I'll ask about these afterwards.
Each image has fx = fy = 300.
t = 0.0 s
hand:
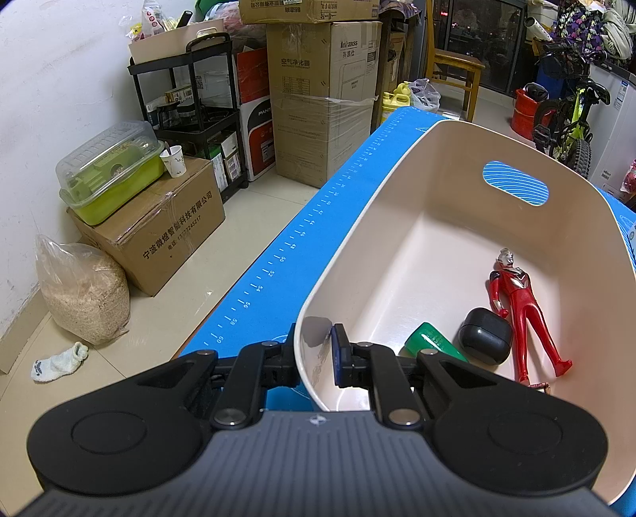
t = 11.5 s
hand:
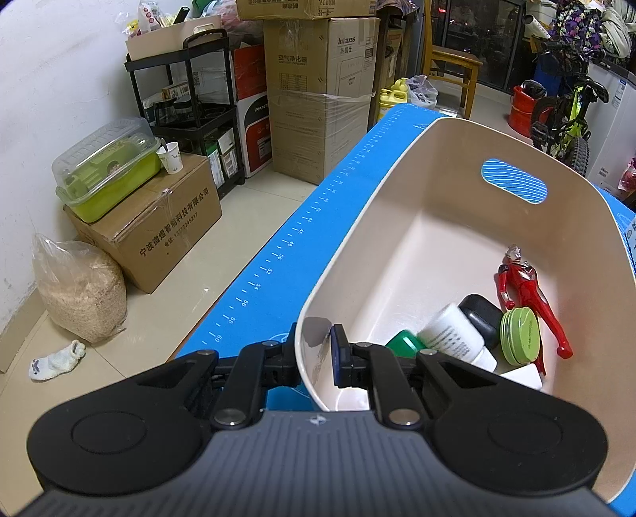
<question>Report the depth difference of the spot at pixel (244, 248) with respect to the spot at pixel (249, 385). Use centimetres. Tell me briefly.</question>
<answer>It's 82.1 cm farther away.</answer>
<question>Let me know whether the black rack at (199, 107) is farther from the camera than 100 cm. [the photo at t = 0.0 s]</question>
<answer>no</answer>
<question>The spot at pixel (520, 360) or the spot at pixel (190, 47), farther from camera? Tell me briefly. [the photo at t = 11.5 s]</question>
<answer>The spot at pixel (190, 47) is deeper.</answer>
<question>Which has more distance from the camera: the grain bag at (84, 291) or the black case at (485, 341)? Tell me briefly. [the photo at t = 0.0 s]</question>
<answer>That would be the grain bag.</answer>
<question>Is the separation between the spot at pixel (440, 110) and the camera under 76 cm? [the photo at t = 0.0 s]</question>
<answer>no</answer>
